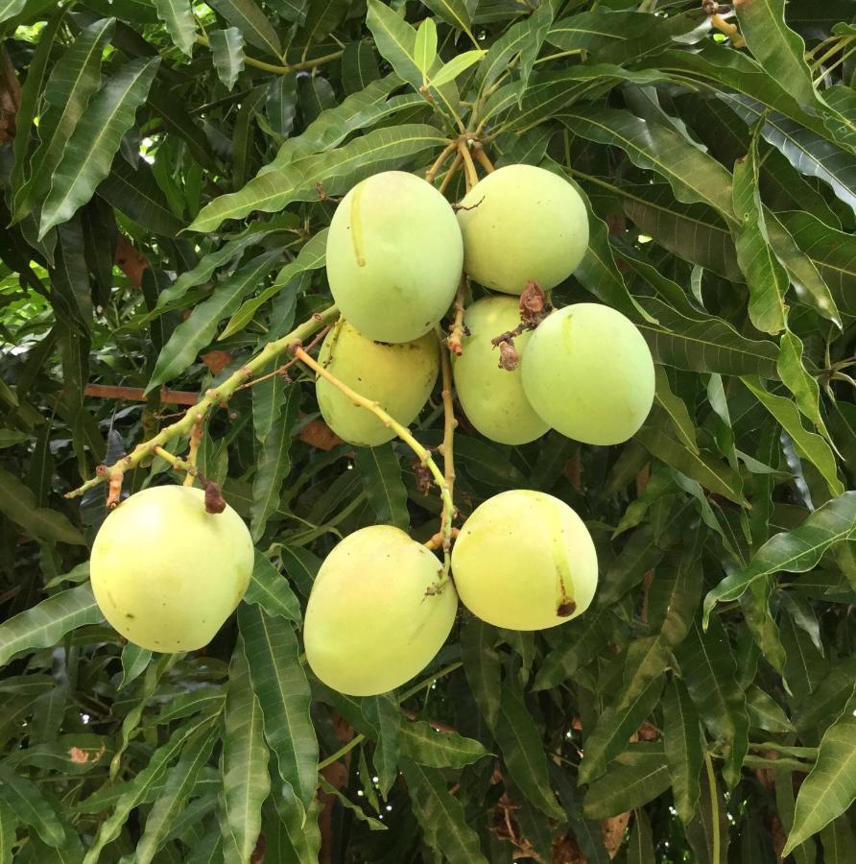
i need the depth for the green leaf at (322, 170)
[mm] Digits only.

926

Looking at this photo, what's the depth of the fruit stalk at (209, 401) in mm? Digits only.

794

Compared with the unripe green mango at (376, 612), is the point at (233, 725) closer to the camera? Answer yes or no.

no

Give the depth of the point at (477, 114) relative to the camera. [mm] Digits only.

972

What's the spatial distance between the unripe green mango at (376, 612) and the green leaf at (322, 170) in mm? Digits only.

325

Guess how far the point at (440, 269) is from the lens. [mm] Digits only.

791

What depth does the camera see the point at (366, 296) at in mm? Digits only.

782

